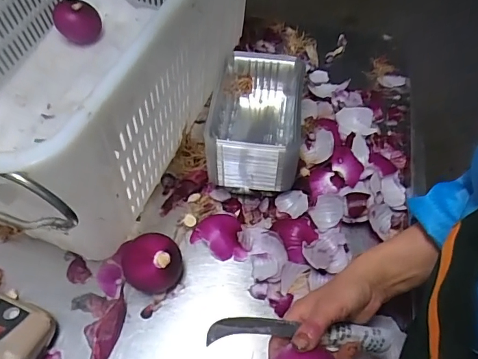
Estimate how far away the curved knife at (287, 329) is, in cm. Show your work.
Edge pixels: (208, 330), (391, 338)
Real size parallel to the image plane: about 19.0 cm
Size in the image = sqrt((391 - 208)^2 + (338 - 330)^2) = 183 px
Focal length: about 430 px
Depth = focal length * real size / size in the image = 430 * 19.0 / 183 = 44.6 cm
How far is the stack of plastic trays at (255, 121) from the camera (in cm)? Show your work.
Edge pixels: (252, 52), (252, 190)
Real size parallel to the image plane: about 20.7 cm
Size in the image = 190 - 52 = 138 px
Depth = focal length * real size / size in the image = 430 * 20.7 / 138 = 64.5 cm
